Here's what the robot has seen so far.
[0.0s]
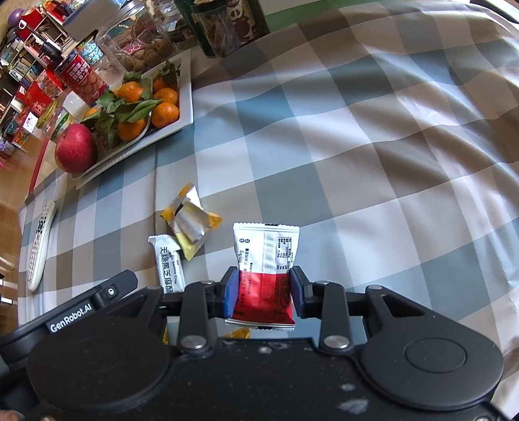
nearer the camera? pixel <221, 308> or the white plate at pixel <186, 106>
Pixel <221, 308>, it seems.

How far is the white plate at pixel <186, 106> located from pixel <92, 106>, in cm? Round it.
39 centimeters

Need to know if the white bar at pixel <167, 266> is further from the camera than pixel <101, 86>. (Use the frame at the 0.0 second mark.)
No.

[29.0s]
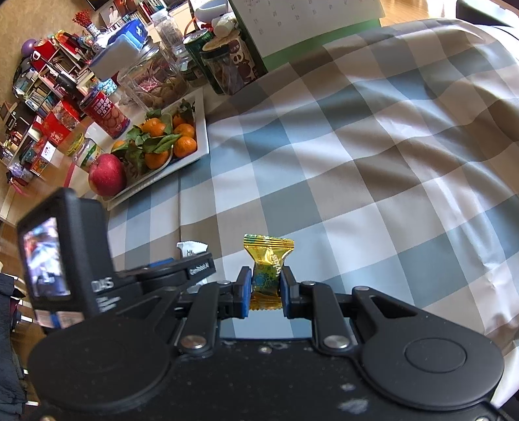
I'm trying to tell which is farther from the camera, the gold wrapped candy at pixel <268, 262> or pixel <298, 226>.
It's pixel <298, 226>.

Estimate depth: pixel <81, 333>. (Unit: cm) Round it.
Close to 5 centimeters.

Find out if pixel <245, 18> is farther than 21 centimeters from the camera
Yes.

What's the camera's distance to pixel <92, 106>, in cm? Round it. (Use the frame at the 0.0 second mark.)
Pixel <92, 106> sits about 48 centimeters away.

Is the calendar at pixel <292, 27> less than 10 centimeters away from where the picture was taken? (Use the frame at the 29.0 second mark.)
No.

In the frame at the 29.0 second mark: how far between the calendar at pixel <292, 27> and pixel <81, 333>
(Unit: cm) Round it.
Around 43 centimeters, point to point.

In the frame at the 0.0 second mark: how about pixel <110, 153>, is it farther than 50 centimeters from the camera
No.

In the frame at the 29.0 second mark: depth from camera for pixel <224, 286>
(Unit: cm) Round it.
About 10 centimeters.

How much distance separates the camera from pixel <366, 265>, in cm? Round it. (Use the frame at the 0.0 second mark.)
19 centimeters or so.

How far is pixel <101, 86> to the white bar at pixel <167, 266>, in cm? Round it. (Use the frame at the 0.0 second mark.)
54 centimeters

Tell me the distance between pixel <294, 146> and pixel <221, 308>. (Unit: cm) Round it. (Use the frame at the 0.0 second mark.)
~20 centimeters

